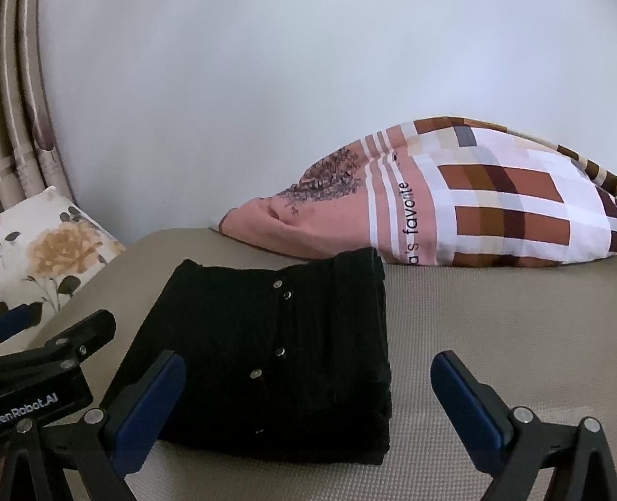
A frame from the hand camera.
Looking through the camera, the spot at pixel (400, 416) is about 0.190 m away.
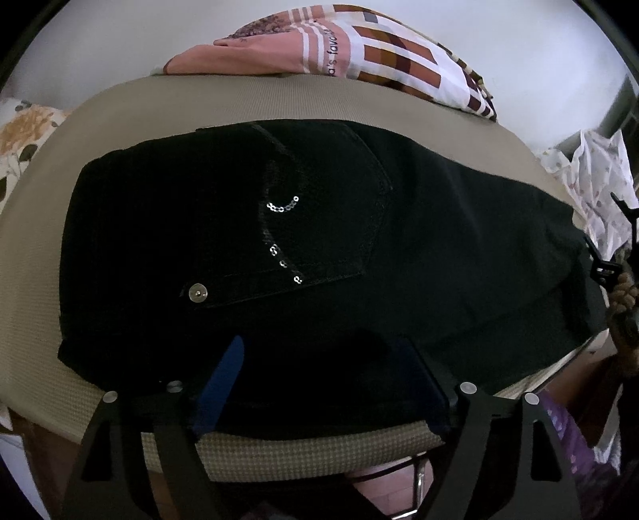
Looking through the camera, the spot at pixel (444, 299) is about 0.158 m away.
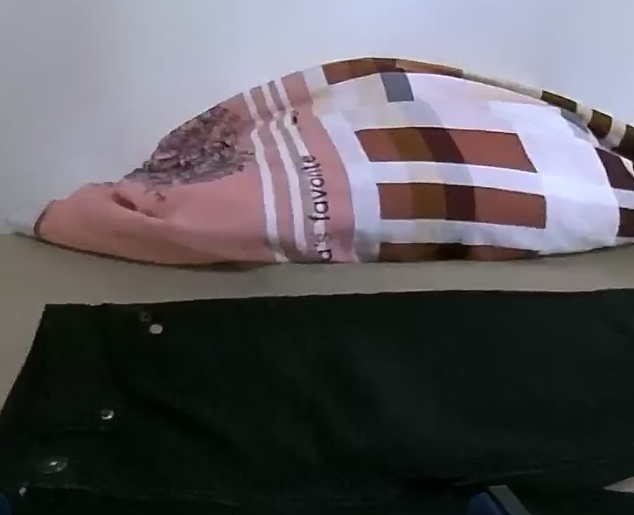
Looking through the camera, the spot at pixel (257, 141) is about 0.569 m away.
